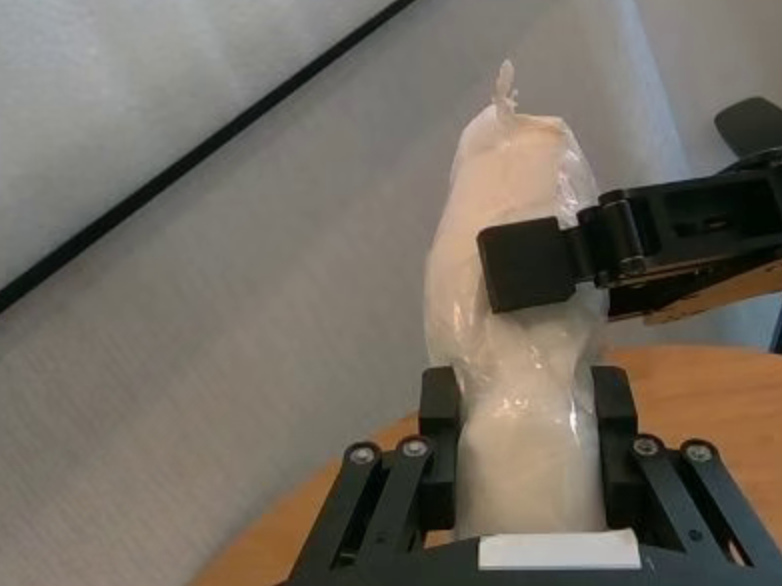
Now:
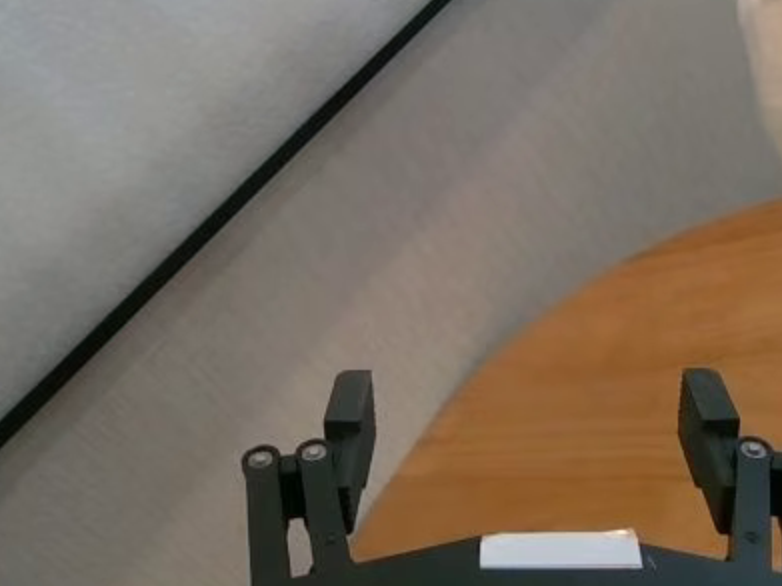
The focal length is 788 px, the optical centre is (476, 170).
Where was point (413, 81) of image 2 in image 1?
[186, 215]
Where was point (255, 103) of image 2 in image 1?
out of view
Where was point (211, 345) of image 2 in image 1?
out of view
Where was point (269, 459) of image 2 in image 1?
on the gripper
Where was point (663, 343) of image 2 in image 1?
hidden
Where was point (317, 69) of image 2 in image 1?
[71, 196]
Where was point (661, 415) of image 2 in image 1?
out of view
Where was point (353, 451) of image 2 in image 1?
on the gripper
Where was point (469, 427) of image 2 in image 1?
out of view
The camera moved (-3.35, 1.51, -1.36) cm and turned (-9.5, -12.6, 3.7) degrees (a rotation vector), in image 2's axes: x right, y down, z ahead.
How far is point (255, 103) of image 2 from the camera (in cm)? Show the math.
In image 1: out of view, so can't triangulate
Depth by eye ≈ 53.4 cm
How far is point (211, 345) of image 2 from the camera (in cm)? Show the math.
In image 1: out of view, so can't triangulate
Depth by eye ≈ 52.2 cm
